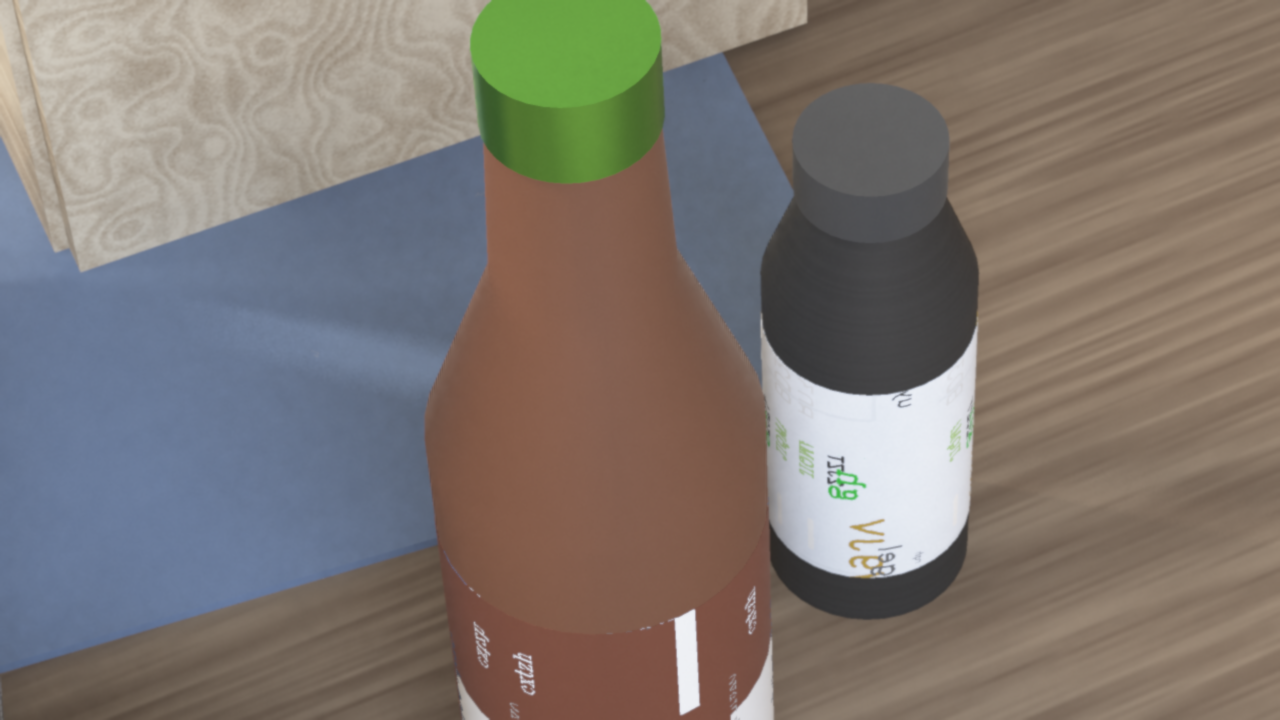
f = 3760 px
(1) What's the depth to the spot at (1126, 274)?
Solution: 85.8 centimetres
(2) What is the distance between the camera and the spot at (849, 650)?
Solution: 79.3 centimetres
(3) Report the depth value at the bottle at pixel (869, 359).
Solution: 73.3 centimetres
